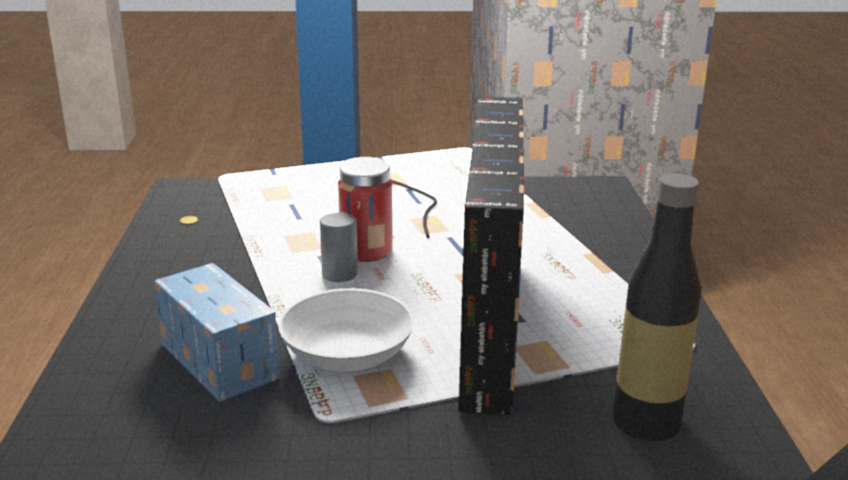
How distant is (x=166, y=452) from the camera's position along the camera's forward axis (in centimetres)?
79.6

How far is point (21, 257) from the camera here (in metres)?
2.565

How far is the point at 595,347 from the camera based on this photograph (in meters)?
0.948

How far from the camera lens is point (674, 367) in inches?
30.89

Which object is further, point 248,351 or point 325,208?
point 325,208

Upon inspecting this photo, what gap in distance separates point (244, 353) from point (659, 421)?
1.225ft

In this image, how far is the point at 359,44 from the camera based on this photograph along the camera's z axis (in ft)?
15.626

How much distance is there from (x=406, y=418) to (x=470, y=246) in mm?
177

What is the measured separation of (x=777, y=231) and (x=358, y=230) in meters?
2.006

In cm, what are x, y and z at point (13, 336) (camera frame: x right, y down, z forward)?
(-95.7, 22.5, 219.5)

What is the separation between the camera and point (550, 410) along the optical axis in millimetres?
855

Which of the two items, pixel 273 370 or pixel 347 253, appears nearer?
pixel 273 370

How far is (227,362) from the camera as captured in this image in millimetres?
852

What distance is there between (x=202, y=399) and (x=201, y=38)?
4.262 meters

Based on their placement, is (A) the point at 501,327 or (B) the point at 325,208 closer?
(A) the point at 501,327

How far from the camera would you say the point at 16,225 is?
9.031 feet

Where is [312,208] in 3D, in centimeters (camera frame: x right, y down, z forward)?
(-14.9, -4.2, 125.8)
